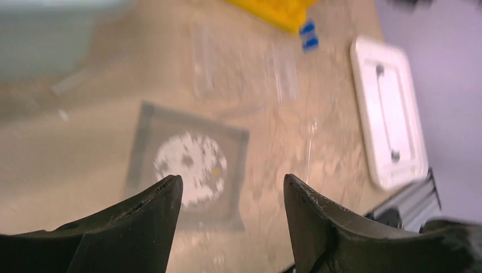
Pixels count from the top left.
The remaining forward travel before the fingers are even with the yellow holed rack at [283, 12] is 0.300 meters.
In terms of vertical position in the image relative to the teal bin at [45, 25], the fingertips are further down.
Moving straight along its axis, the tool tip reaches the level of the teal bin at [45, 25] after 0.131 meters.
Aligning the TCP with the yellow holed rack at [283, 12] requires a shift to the right.
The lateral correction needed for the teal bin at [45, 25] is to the left.
